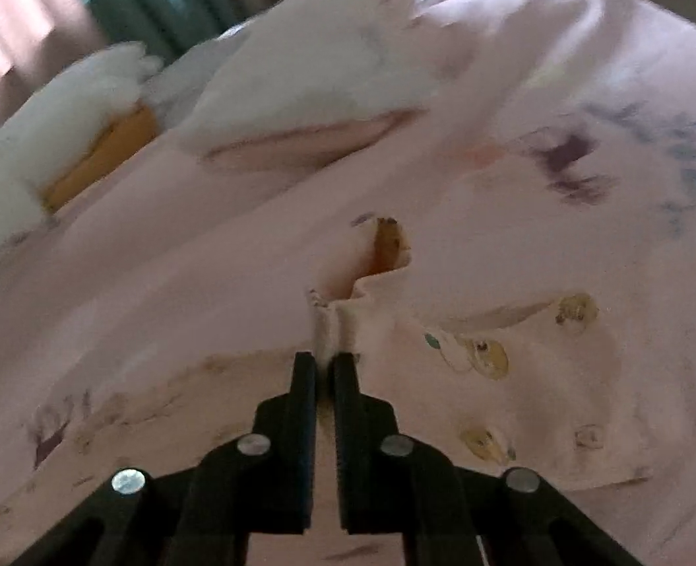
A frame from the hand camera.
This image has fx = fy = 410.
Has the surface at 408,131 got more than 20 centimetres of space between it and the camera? Yep
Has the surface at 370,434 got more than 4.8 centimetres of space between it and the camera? Yep
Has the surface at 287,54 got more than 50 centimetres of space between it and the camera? Nope
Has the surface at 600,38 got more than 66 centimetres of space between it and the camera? Nope
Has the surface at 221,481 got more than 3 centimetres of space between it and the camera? Yep
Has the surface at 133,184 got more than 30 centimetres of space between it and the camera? Yep
